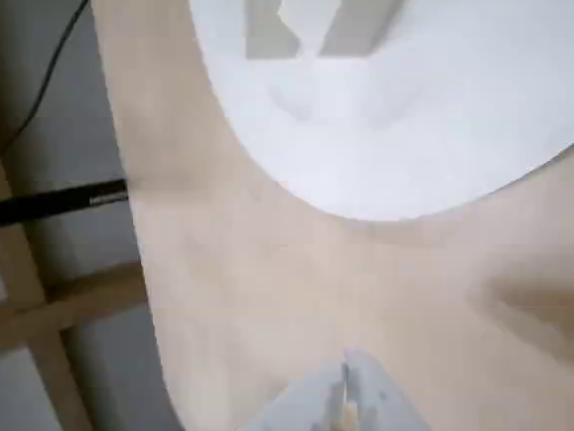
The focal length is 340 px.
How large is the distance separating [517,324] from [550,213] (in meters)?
0.037

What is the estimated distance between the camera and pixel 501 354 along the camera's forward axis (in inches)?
4.68

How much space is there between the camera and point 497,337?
0.118 meters

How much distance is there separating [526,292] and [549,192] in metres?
0.031

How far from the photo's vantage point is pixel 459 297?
0.410ft

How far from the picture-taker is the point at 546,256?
0.104 m

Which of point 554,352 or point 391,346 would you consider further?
point 391,346

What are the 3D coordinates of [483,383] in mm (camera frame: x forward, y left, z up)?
(125, -69, -60)

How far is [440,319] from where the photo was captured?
13.2 cm

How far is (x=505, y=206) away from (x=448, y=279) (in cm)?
3.2

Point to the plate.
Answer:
(437, 124)

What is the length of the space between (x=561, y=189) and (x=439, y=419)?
0.100 meters

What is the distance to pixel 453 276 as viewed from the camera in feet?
0.409

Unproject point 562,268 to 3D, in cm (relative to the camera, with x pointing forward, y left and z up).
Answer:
(10.2, -7.7, -1.5)

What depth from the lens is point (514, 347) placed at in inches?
4.53

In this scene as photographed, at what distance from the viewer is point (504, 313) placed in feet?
0.379
